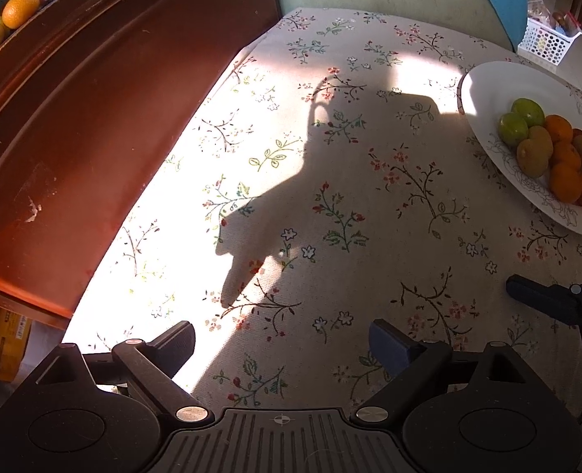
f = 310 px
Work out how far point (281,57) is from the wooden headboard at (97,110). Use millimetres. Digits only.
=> 195
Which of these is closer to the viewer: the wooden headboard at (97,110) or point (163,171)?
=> wooden headboard at (97,110)
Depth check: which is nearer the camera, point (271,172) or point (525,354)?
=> point (525,354)
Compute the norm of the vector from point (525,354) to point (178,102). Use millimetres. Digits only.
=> 337
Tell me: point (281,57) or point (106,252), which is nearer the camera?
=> point (106,252)
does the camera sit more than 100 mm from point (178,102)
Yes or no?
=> yes
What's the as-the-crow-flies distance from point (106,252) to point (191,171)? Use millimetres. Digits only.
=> 98
